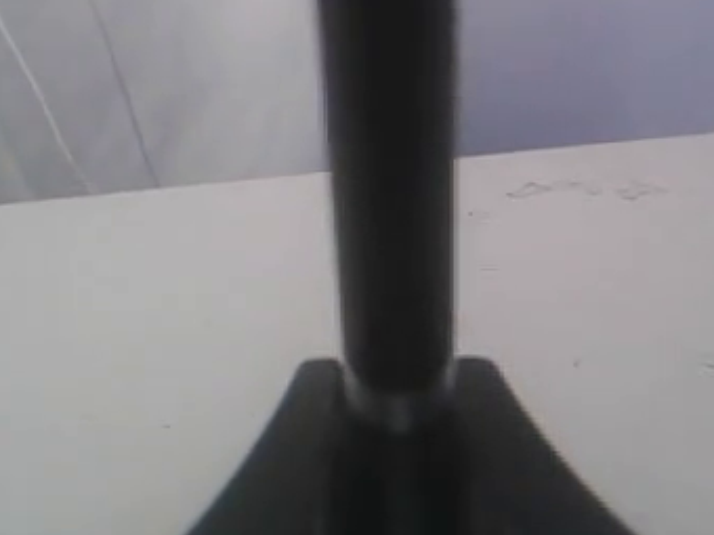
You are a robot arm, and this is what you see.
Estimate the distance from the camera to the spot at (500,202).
0.485 meters
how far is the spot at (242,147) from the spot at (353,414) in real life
0.516 meters
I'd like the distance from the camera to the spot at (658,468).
0.379 meters
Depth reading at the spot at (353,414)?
0.108 meters
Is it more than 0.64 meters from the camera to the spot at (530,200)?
No
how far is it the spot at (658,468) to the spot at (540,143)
0.250 meters
